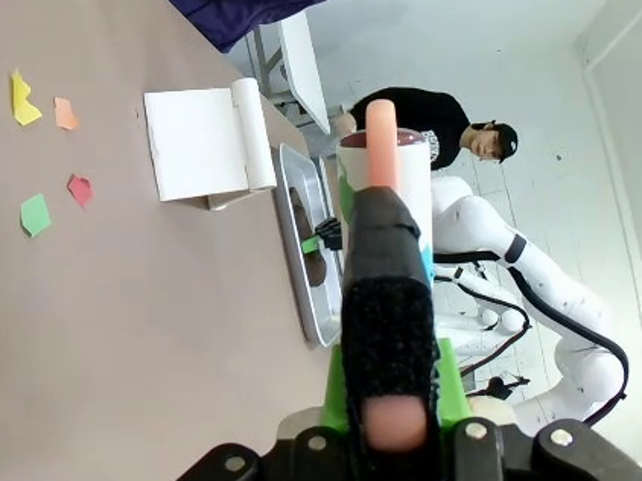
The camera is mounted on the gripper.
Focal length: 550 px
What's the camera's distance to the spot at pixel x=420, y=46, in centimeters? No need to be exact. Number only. 384
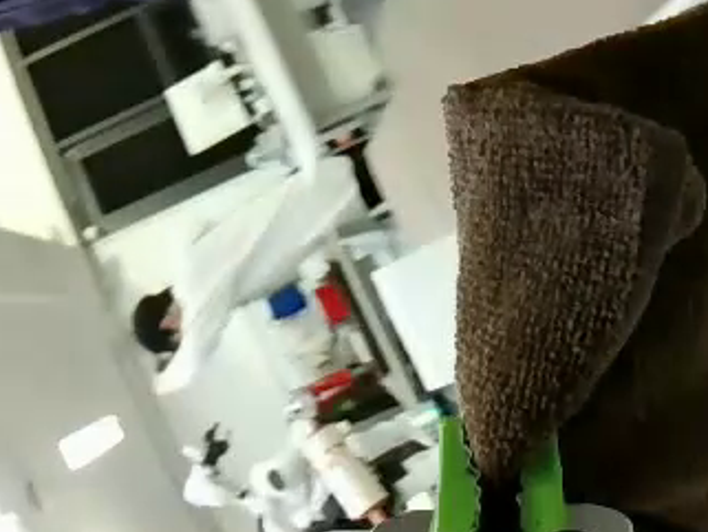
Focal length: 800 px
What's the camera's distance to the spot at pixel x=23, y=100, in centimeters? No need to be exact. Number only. 551
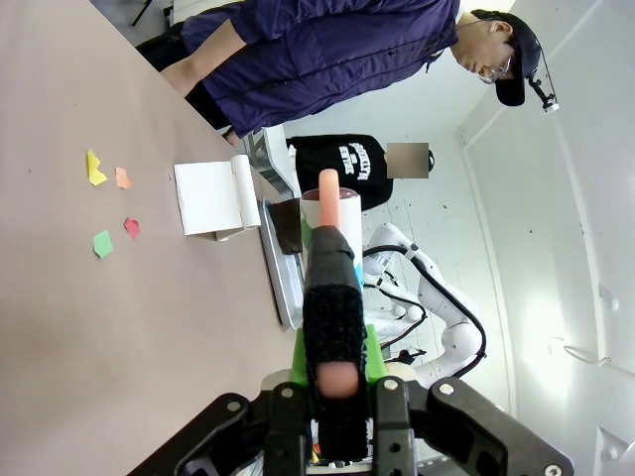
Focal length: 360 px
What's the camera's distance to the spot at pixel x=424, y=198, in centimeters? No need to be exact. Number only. 417
